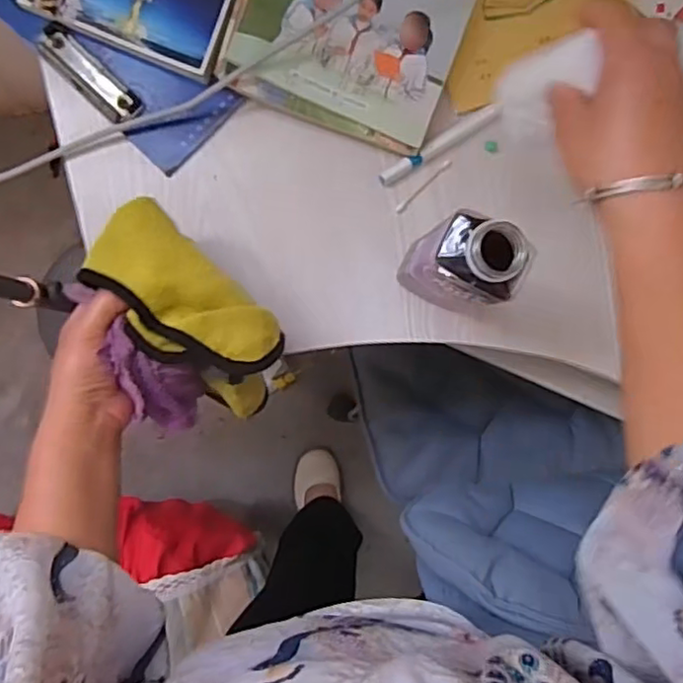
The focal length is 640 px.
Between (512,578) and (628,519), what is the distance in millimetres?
275

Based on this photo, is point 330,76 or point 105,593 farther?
point 330,76

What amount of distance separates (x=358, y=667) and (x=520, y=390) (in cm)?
58.6

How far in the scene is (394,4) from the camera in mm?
576

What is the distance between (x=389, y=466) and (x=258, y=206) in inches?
16.48

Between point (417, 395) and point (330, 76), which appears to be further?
point (417, 395)

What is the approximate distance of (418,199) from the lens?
1.977 ft

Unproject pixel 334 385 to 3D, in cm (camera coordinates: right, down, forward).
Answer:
(-1.1, 9.3, 131.9)

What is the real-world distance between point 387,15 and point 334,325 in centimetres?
28.0

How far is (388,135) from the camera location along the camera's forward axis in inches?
23.11

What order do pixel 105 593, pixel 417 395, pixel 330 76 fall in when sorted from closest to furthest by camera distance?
pixel 105 593 → pixel 330 76 → pixel 417 395

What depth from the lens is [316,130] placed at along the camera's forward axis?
1.925ft

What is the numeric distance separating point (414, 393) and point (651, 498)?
551 mm

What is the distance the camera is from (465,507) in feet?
2.296

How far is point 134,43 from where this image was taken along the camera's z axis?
568mm

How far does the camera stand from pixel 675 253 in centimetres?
32.0

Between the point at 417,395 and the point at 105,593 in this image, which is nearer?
the point at 105,593

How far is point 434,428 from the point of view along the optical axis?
86.6cm

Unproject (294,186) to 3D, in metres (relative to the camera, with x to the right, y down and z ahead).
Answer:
(-0.041, -0.143, 0.596)

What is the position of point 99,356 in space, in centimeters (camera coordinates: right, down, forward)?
(-17.1, 1.2, 46.3)

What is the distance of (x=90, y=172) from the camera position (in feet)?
1.910

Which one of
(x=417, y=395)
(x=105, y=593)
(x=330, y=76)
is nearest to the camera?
(x=105, y=593)

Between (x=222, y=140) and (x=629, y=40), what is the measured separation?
1.186 ft
